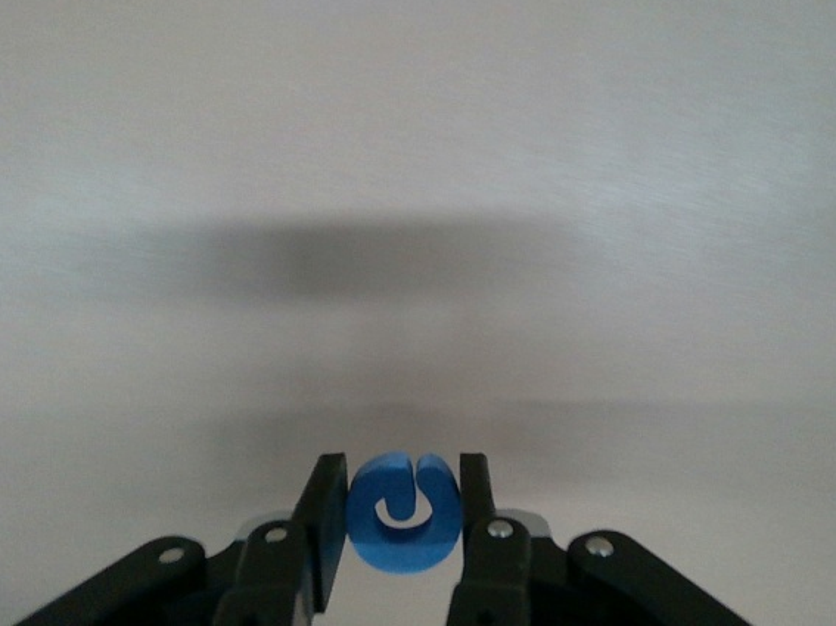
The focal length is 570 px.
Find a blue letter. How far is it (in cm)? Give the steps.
Position in the image: (395, 547)
Endpoints: (404, 452), (404, 573)
Size in the image = 573 - 452 = 121 px
True size ≈ 2.9 cm
Distance from the camera = focal length × true size / size in the image = 570 × 2.9 / 121 = 13.7 cm
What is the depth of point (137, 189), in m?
0.21
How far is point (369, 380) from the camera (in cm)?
21.3
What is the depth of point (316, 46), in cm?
20.3
